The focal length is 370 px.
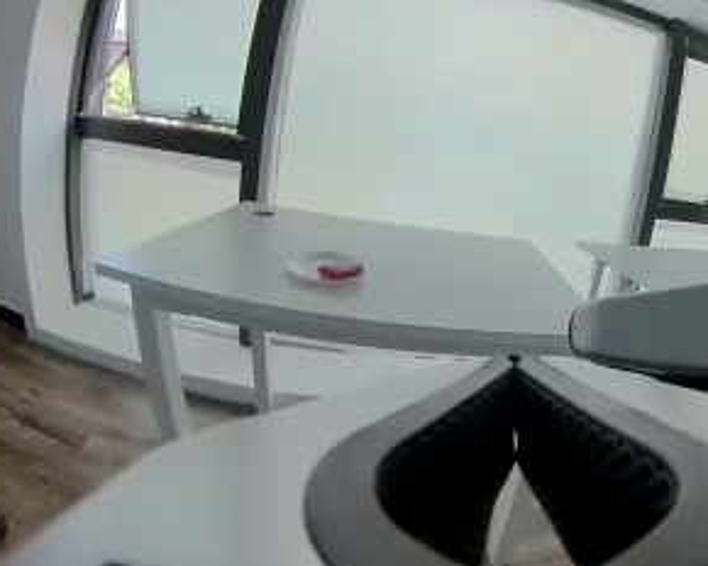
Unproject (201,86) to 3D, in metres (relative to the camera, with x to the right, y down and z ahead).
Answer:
(-0.699, -0.766, 1.492)

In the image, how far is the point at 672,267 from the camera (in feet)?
2.865

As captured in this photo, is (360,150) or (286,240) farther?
(360,150)

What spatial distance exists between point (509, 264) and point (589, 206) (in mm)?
829

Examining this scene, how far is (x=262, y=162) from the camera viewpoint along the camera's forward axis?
1.416m

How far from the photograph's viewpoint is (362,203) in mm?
1483

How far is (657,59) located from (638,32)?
0.155 meters

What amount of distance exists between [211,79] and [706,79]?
2254mm

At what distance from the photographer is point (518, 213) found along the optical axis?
4.551 ft

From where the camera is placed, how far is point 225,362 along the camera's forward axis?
1603 mm

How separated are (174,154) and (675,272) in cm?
189.6

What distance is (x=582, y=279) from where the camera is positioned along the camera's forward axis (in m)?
1.457

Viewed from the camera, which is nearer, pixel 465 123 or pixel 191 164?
pixel 465 123

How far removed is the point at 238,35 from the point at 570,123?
1429mm

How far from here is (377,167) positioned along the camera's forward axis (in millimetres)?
1415

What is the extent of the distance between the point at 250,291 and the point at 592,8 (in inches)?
61.16

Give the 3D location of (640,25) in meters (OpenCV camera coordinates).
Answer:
(1.131, -1.055, 0.945)

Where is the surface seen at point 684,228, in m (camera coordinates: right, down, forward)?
(1.522, -0.169, 1.261)

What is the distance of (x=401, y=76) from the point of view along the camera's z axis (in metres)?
1.263

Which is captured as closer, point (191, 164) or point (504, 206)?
point (504, 206)

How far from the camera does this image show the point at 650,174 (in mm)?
1146
